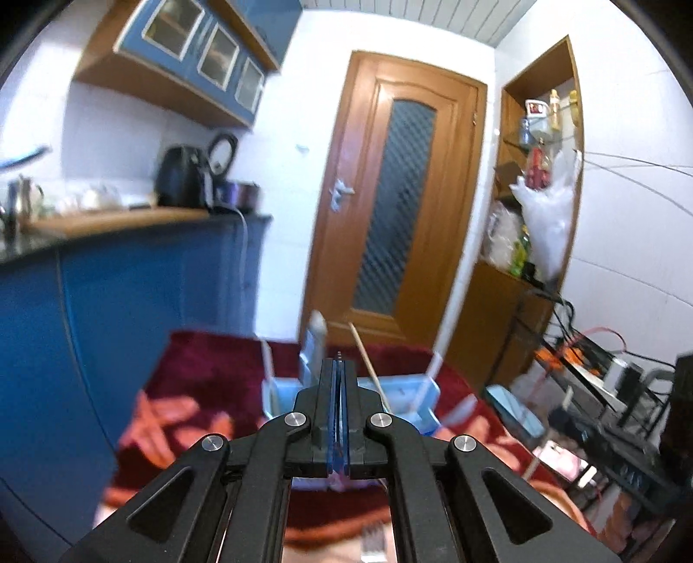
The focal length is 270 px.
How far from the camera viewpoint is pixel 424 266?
4.842 ft

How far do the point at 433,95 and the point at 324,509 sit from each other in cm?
177.4

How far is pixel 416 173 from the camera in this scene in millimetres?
1331

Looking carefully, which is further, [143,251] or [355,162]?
[355,162]

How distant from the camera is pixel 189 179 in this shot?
903mm

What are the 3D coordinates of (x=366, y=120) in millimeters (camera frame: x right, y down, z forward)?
(141, -977, 1248)

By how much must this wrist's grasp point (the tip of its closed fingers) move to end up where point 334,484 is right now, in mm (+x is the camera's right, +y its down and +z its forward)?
(-7, 166, 104)

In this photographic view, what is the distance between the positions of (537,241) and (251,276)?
1361 millimetres

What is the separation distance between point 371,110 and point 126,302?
1.458 m

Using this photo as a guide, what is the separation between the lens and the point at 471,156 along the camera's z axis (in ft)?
4.130

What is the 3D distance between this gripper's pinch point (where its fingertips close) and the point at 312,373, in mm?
135

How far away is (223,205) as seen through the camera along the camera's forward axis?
1147mm

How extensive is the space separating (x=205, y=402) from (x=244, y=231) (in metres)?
1.024

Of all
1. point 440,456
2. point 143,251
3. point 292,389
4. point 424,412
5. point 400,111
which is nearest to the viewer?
point 440,456

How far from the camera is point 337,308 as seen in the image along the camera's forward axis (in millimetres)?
1576

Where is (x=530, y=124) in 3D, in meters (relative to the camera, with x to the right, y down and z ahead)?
(0.903, -0.821, 0.830)

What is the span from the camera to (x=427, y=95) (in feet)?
3.832

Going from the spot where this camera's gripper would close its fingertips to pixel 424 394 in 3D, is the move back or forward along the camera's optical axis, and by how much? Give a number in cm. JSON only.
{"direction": "forward", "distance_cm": 17.0}

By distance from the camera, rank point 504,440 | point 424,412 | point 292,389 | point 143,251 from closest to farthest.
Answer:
1. point 292,389
2. point 424,412
3. point 504,440
4. point 143,251

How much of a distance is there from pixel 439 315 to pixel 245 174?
4.723 feet

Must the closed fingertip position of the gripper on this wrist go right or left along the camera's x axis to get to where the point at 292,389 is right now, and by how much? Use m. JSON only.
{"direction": "left", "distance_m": 0.049}

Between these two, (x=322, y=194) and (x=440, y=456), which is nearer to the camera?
(x=440, y=456)

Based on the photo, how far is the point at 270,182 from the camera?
1.414m

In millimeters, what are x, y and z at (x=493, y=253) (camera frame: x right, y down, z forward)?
(754, -209, 1153)

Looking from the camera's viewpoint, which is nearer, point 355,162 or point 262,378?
point 262,378

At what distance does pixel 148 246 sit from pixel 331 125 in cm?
118.9

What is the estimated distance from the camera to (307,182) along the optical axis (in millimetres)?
1403
